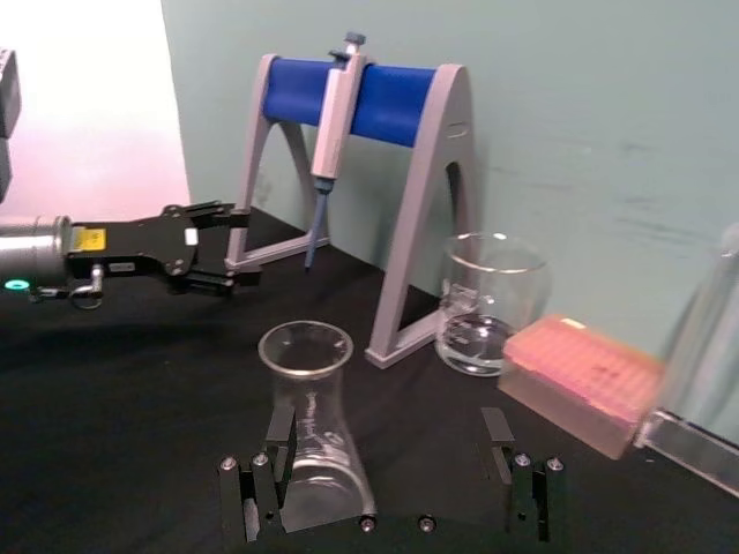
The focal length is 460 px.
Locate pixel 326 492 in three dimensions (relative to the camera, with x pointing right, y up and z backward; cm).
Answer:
(-2.4, -12.7, -26.7)

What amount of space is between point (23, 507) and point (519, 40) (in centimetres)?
53.4

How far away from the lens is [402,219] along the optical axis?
41.1cm

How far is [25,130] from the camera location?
34.04 inches

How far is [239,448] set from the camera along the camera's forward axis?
34.9cm

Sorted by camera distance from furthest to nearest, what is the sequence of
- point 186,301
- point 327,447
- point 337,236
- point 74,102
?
point 74,102, point 337,236, point 186,301, point 327,447

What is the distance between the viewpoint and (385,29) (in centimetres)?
52.6

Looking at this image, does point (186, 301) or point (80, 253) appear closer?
point (80, 253)

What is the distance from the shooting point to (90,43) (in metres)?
0.876

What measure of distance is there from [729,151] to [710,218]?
0.050 metres

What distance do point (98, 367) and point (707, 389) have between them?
0.542 m

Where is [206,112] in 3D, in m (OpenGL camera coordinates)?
(-0.328, 0.337, -0.925)

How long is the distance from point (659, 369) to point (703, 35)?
25.5 cm

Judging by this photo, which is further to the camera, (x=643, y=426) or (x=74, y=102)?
(x=74, y=102)

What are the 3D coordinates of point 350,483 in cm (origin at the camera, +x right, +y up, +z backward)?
(-1.0, -12.4, -27.3)

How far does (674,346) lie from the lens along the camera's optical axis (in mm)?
387

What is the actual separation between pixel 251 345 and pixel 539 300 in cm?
30.3

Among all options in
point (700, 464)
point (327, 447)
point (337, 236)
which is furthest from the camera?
point (337, 236)

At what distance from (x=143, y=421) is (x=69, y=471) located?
0.194 ft

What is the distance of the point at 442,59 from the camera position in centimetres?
48.0

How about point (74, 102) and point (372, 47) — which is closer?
point (372, 47)

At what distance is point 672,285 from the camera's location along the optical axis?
0.377 metres

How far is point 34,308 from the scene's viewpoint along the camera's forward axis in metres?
0.518
